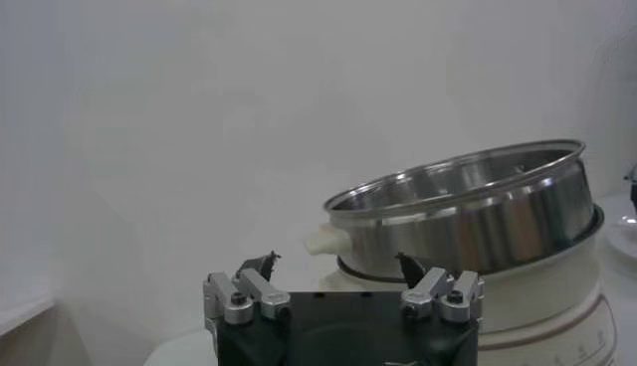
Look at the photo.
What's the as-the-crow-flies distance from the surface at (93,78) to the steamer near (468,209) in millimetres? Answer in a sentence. Taking depth into account, the surface at (93,78) and the steamer near (468,209) are 715 mm apart.
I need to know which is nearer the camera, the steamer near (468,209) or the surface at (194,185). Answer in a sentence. Comparing the steamer near (468,209) with the surface at (194,185), the nearer to the camera is the steamer near (468,209).
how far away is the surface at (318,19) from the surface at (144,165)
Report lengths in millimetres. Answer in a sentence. The distance separating the surface at (144,165) and the surface at (318,19) is roughly 467 mm.
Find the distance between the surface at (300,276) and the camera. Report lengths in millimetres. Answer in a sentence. Measured from the camera, the surface at (300,276) is 730 mm away.
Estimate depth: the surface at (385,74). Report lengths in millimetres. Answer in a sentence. The range from the camera to the surface at (385,74) is 698 mm.
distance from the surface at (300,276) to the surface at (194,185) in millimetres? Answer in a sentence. The straight-line distance between the surface at (300,276) and the surface at (194,185) is 302 mm.
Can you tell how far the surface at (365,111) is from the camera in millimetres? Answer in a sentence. In camera coordinates, the surface at (365,111) has a depth of 703 mm.
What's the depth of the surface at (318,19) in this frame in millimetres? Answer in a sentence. The surface at (318,19) appears at a camera distance of 671 mm.
